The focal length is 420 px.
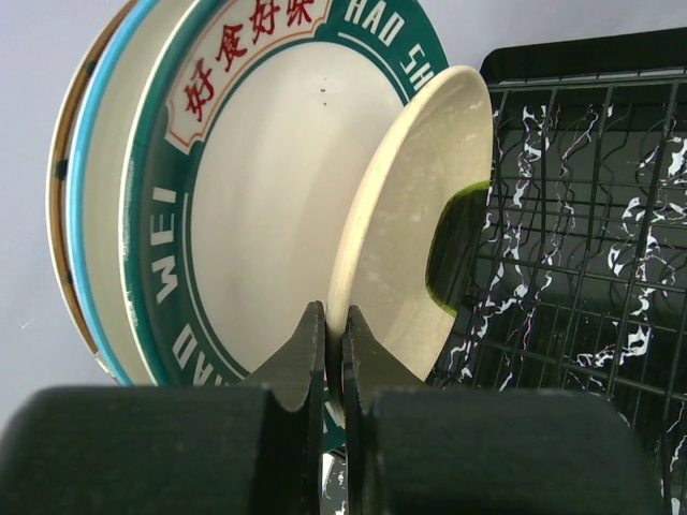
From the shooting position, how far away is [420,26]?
0.187m

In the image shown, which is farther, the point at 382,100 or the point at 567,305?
the point at 567,305

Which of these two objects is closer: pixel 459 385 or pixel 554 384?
pixel 554 384

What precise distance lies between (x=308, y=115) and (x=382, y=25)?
0.173 feet

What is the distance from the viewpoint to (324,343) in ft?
0.339

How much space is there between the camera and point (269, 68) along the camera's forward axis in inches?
5.67

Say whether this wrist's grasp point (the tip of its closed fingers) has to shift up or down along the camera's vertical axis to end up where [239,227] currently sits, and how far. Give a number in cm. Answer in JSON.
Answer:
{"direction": "up", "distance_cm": 3.1}

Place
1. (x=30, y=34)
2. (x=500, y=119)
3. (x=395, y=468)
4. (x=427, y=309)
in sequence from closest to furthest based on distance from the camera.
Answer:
(x=395, y=468), (x=427, y=309), (x=30, y=34), (x=500, y=119)

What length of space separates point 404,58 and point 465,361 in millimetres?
318

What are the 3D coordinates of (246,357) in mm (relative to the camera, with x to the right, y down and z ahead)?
(-38, 37, 159)

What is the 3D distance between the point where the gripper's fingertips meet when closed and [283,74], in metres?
0.089

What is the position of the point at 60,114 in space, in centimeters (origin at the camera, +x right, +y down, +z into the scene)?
(-8.1, -4.2, 11.8)

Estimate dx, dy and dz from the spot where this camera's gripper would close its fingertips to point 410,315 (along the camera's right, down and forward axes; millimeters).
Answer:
(36, 9, 67)

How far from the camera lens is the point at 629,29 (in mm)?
371

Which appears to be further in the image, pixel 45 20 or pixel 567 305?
pixel 567 305

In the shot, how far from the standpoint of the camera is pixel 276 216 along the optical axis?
6.39 inches

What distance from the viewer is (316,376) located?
8.5 cm

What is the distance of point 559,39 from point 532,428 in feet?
1.576

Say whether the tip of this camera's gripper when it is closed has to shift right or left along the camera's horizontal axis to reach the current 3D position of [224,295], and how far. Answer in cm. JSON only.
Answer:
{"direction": "left", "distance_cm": 4.0}

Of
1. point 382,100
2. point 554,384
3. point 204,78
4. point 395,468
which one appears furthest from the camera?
point 554,384

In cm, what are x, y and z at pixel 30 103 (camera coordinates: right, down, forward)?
(-19.3, -9.7, 25.3)

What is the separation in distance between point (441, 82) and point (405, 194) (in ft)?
0.179

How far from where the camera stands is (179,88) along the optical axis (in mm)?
109

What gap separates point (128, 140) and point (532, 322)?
0.393 m

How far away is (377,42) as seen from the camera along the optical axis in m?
0.179

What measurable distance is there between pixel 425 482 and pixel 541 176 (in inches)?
18.46

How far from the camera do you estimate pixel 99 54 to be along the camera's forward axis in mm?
120
